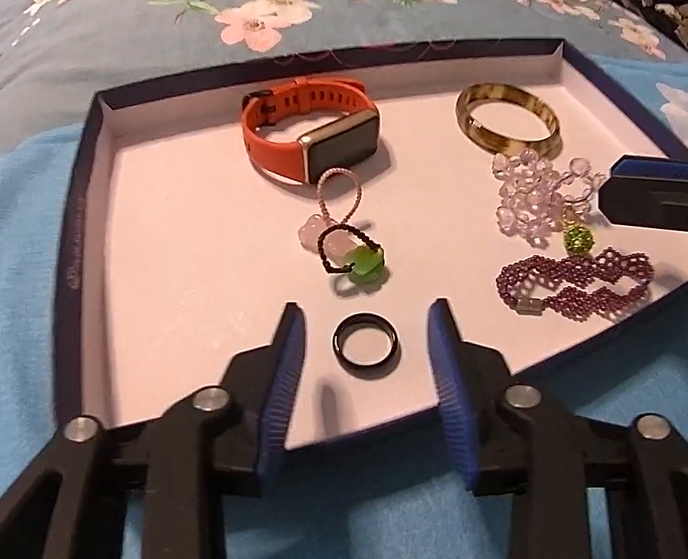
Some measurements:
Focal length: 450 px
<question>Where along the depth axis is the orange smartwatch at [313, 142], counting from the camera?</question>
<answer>17.8 centimeters</answer>
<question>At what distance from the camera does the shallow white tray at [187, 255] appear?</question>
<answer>17.3 centimeters</answer>
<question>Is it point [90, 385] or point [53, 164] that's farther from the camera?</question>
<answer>Point [53, 164]</answer>
